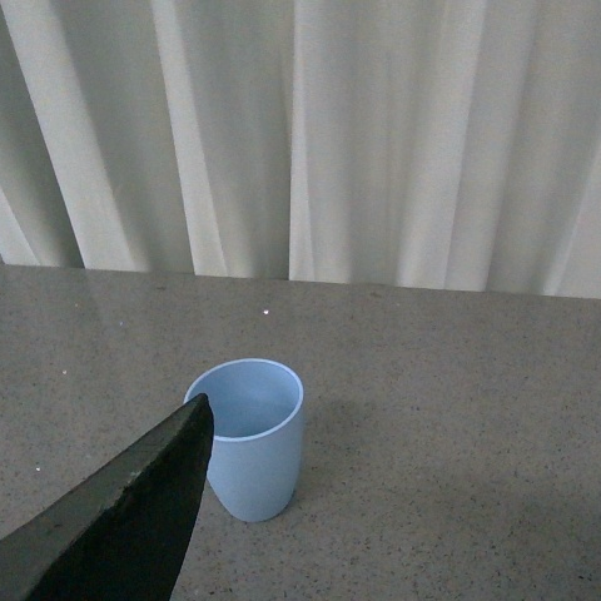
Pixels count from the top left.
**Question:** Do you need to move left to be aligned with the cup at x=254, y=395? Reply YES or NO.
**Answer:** YES

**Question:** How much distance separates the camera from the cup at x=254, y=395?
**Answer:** 38.3cm

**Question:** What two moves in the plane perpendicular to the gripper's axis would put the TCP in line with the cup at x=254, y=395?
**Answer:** left by 9.7cm and down by 18.0cm

